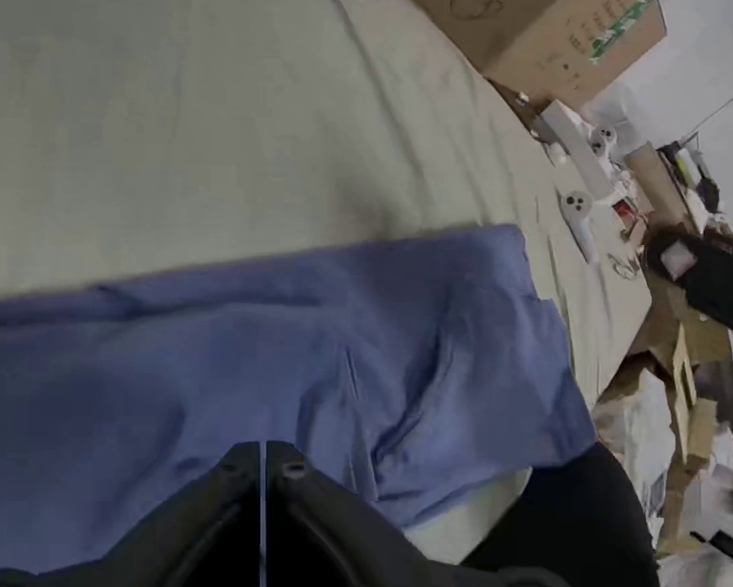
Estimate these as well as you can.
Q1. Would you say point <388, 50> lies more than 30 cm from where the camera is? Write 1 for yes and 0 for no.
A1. 1

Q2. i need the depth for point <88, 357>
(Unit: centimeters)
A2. approximately 12.6 cm

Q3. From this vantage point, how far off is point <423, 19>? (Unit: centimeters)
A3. approximately 67.0 cm

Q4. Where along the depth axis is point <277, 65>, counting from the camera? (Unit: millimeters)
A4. approximately 292 mm

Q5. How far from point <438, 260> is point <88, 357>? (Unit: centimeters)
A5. approximately 23.8 cm

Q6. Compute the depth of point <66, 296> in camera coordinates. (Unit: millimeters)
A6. approximately 130 mm

